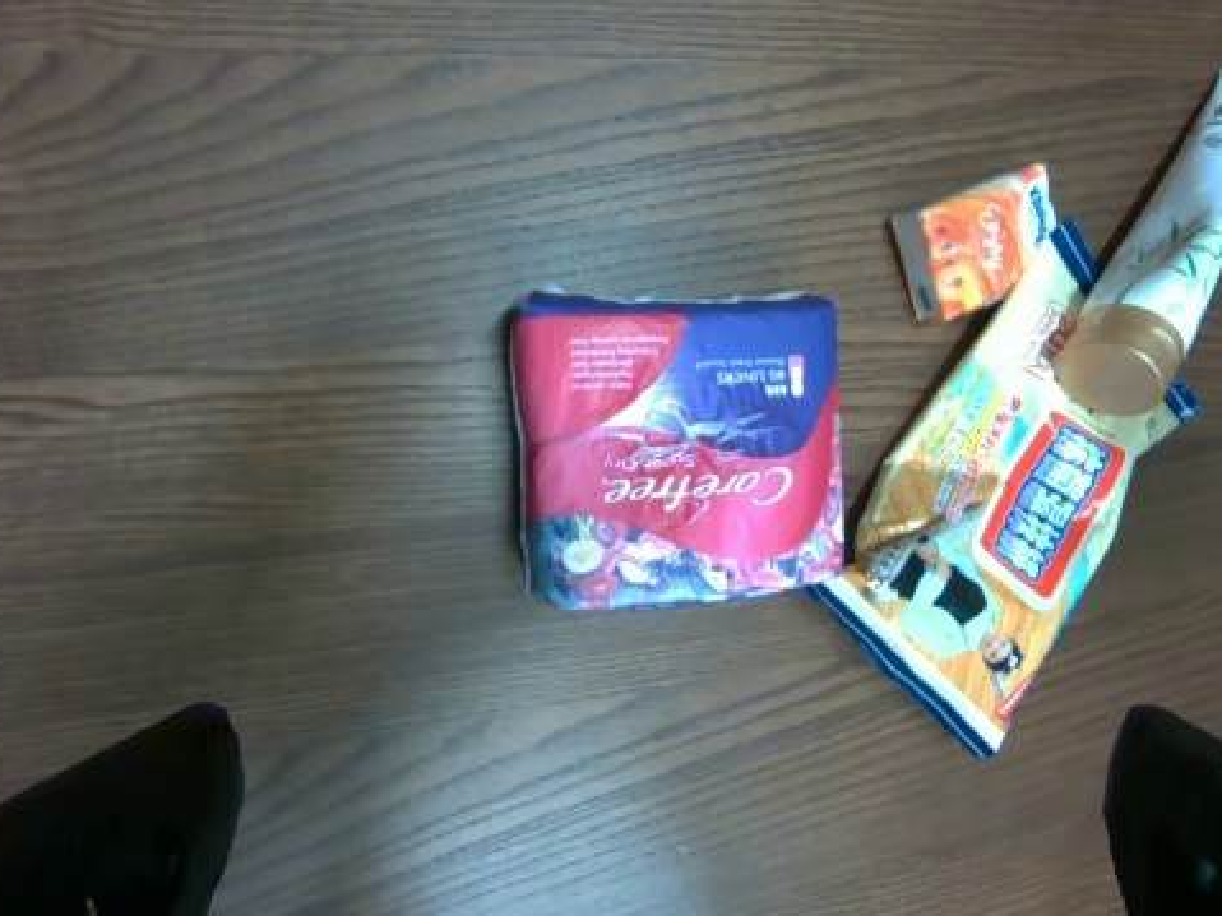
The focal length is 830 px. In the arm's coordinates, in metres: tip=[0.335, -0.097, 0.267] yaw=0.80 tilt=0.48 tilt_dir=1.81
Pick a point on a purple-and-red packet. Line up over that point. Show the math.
Purple-and-red packet: pixel (674, 394)
Going straight down, the gripper lands at: (485, 500)
Error right in the picture ≈ 0.067 m
Error up in the picture ≈ 0.046 m
Picture right, in the arm's axes = (cos(yaw), sin(yaw)) = (cos(0.80), sin(0.80)) = (0.697, 0.717)
Picture up, in the arm's axes = (-sin(yaw), cos(yaw)) = (-0.717, 0.697)
Move = error right × picture right + error up × picture up = 0.067 × (0.697, 0.717) + 0.046 × (-0.717, 0.697) = (0.014, 0.080) m
Goal = tip + move = (0.335, -0.097) + (0.014, 0.080) = (0.349, -0.017) m
Length of the move = √(0.014² + 0.080²) = 0.081 m
Already lined up (within 0.02 m)? 0.081 ≥ 0.02, so no
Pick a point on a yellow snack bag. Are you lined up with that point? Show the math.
Yellow snack bag: pixel (993, 511)
Going straight down, the gripper lands at: (485, 500)
Error right in the picture ≈ 0.230 m
Error up in the picture ≈ -0.005 m
Picture right, in the arm's axes = (cos(yaw), sin(yaw)) = (cos(0.80), sin(0.80)) = (0.697, 0.717)
Picture up, in the arm's axes = (-sin(yaw), cos(yaw)) = (-0.717, 0.697)
Move = error right × picture right + error up × picture up = 0.230 × (0.697, 0.717) + (-0.005) × (-0.717, 0.697) = (0.164, 0.161) m
Goal = tip + move = (0.335, -0.097) + (0.164, 0.161) = (0.499, 0.064) m
Length of the move = √(0.164² + 0.161²) = 0.230 m
Lined up (within 0.02 m)? 0.230 ≥ 0.02, so no
